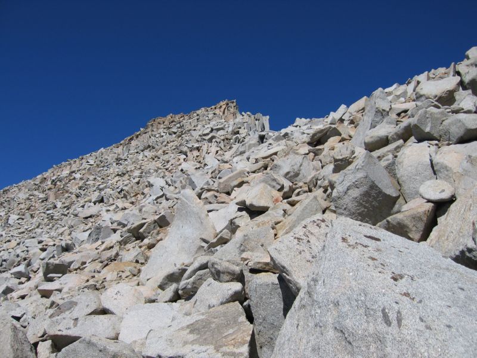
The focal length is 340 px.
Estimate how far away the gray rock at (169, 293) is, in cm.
484.8
